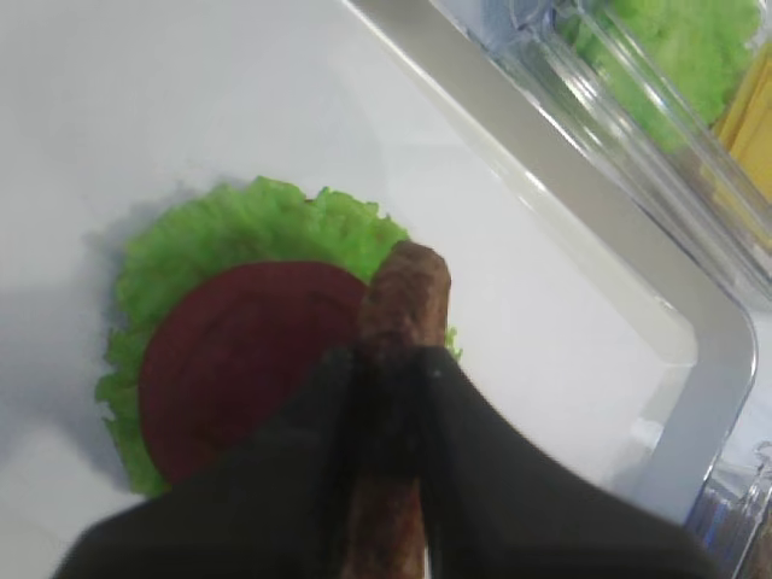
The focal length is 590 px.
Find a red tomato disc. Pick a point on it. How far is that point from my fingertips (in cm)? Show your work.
Where the fingertips would meet: at (387, 391), depth ≈ 12.2 cm
Red tomato disc: at (232, 352), depth ≈ 18.0 cm
Ahead = object depth - fingertip depth = 18.0 - 12.2 = 5.8 cm
Right of the fingertips ≈ -4.8 cm
Down from the fingertips ≈ 0.0 cm
Distance = √(ahead² + right² + down²) = √(5.8² + (-4.8)² + 0.0²) = 7.5 cm
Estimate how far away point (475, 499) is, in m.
0.06
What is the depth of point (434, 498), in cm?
9.2
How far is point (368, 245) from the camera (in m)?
0.21
